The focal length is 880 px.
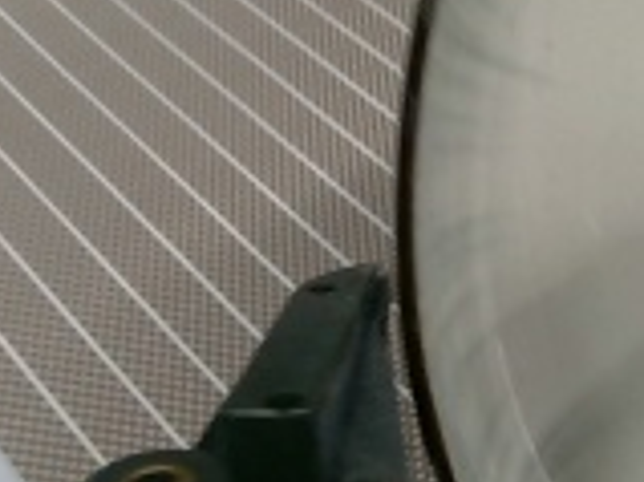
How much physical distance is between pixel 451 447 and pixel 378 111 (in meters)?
0.142

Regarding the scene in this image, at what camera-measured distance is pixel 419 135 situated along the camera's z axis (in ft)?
0.327

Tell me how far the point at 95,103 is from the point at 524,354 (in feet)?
0.496

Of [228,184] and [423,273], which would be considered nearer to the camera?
[423,273]

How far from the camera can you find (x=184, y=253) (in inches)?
7.91

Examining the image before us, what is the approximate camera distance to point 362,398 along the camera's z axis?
0.284ft

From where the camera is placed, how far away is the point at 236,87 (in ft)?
0.764

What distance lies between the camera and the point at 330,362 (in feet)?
0.263

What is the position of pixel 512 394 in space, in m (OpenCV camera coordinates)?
(0.025, 0.020, 0.114)

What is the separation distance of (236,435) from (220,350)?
0.370 ft

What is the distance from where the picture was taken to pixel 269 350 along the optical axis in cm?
8.4

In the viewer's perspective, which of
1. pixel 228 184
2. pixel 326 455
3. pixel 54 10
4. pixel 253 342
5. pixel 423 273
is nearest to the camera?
pixel 326 455

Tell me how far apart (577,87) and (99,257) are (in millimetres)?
123

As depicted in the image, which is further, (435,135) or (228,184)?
(228,184)

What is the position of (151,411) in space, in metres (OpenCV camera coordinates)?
(-0.032, 0.033, 0.177)

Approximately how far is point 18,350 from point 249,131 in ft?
0.240

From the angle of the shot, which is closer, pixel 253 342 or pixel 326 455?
pixel 326 455

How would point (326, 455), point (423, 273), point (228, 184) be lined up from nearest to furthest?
point (326, 455), point (423, 273), point (228, 184)

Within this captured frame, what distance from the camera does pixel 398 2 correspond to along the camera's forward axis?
0.250m

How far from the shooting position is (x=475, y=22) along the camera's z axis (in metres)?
0.101

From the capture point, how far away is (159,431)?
174 millimetres

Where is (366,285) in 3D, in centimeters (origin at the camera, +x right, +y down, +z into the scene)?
(0.5, 0.5, 9.9)

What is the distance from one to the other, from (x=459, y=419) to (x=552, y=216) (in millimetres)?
33
